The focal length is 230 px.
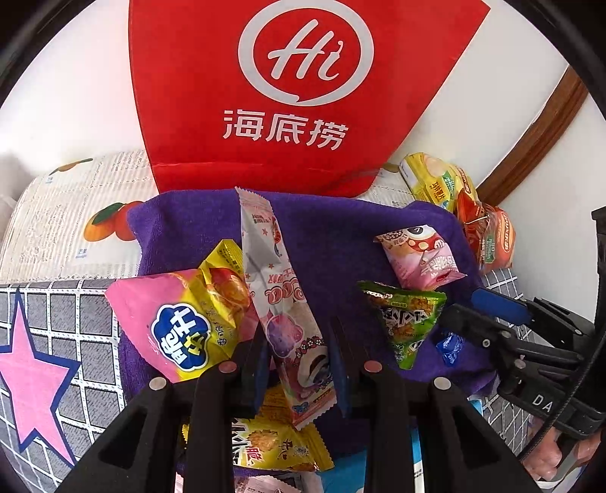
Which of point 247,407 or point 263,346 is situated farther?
point 263,346

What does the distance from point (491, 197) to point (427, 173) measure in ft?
1.225

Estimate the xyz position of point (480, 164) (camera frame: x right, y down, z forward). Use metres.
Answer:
(0.426, -0.231, 0.384)

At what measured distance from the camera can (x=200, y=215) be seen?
17.2 cm

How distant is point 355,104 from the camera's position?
0.138 m

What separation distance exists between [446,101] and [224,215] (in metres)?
0.365

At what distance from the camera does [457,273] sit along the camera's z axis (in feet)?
0.649

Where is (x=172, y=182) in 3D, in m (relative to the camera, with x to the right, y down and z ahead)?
(-0.114, -0.073, 0.179)

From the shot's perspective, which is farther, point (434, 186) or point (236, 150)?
point (434, 186)

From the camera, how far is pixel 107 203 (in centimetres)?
18.3

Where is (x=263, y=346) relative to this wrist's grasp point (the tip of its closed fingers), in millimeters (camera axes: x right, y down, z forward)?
(-15, 0, -38)

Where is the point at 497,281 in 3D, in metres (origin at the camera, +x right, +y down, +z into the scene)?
(0.344, 0.031, 0.293)

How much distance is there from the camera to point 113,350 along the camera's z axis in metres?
0.129

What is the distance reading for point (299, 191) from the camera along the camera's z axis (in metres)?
0.221

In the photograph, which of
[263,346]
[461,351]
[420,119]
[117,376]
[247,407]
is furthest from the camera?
[420,119]

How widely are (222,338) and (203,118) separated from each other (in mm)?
146

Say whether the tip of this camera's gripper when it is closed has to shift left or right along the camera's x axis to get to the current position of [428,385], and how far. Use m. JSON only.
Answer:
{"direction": "right", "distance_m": 0.047}

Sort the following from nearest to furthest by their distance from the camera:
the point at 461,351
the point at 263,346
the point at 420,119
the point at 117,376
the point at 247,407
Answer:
the point at 247,407 < the point at 263,346 < the point at 117,376 < the point at 461,351 < the point at 420,119

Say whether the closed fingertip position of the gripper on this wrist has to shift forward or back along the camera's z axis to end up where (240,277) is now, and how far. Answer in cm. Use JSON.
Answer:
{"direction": "forward", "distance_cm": 2.7}

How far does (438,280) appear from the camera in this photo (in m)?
0.182

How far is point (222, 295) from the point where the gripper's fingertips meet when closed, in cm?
4.7

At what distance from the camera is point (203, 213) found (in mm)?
173

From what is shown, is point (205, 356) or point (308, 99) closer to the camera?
point (205, 356)

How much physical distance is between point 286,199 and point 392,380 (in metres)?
0.162

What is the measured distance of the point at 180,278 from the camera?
0.117 m

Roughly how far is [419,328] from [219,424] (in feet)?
0.541

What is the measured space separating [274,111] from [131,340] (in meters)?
0.176
